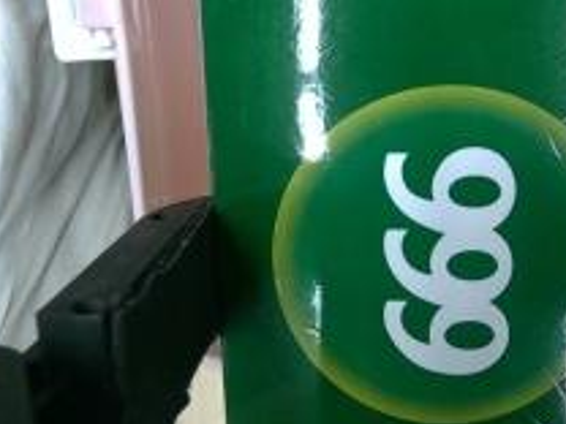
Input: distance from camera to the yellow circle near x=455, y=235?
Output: 8.5 centimetres
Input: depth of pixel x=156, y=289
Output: 7.7 centimetres
